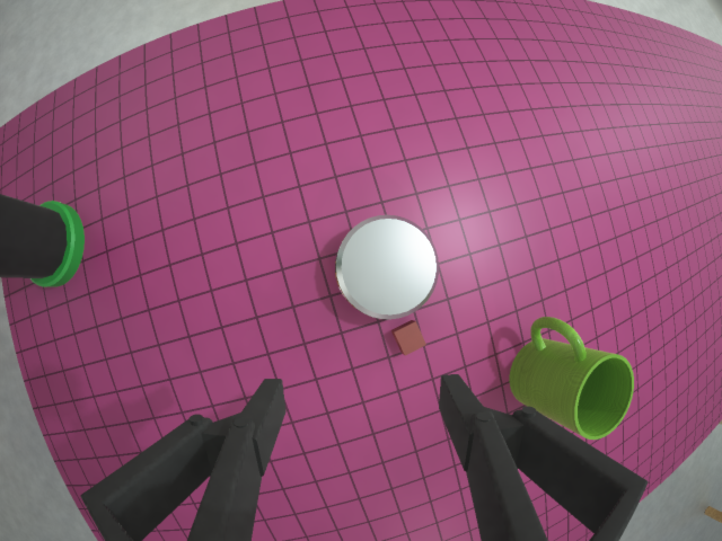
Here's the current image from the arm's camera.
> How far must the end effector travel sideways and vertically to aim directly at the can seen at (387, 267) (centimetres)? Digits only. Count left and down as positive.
[-2.2, -2.5]
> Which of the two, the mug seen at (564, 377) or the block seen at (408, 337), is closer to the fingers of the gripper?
block
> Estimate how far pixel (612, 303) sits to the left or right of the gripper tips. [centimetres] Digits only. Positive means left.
-29.9
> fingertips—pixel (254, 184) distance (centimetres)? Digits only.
23.6
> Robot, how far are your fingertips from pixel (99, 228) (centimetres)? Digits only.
31.8
